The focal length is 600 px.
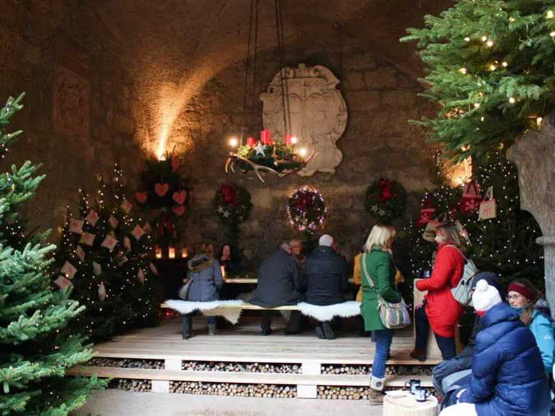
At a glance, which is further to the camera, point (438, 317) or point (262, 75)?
point (262, 75)

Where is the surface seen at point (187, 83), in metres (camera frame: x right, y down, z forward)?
(-1.36, -1.89, 9.18)

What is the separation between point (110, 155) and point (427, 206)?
14.0 ft

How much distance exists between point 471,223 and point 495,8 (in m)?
3.09

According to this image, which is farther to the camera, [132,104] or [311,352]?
[132,104]

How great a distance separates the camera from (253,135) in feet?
31.2

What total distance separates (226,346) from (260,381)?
978 mm

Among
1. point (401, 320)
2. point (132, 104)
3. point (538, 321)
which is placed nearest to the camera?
point (538, 321)

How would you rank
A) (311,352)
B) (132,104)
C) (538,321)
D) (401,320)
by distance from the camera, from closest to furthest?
(538,321)
(401,320)
(311,352)
(132,104)

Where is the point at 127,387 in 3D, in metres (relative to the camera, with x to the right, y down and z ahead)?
(-1.38, 1.66, 5.60)

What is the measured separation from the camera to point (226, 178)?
9.47 meters

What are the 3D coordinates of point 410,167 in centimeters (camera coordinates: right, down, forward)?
(198, -60, 899)

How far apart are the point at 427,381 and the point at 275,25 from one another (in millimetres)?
5564

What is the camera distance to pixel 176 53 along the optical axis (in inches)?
330

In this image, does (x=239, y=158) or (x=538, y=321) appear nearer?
(x=538, y=321)

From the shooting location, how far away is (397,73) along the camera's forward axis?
9072 mm

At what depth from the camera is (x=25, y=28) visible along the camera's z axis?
5.78 metres

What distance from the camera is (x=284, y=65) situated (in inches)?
369

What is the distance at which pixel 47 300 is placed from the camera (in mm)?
3673

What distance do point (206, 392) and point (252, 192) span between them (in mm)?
4421

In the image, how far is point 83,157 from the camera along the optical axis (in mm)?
7000

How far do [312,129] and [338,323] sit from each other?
327cm

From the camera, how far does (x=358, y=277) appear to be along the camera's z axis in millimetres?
6611
